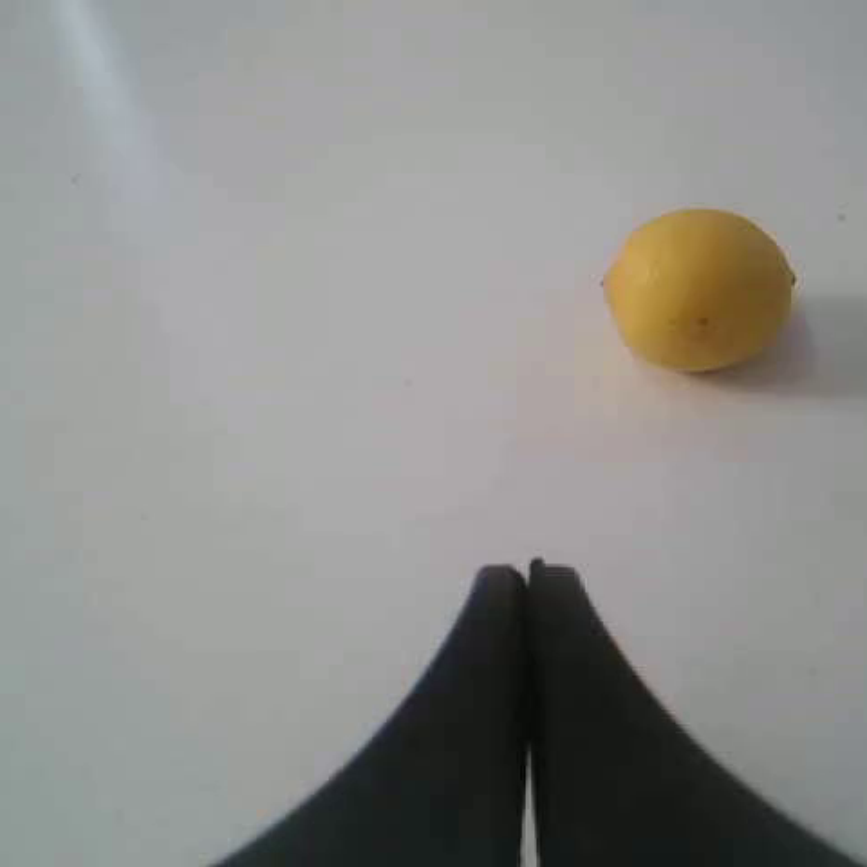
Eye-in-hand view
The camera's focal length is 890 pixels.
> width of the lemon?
around 6.0 cm
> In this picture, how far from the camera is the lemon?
around 28.1 cm
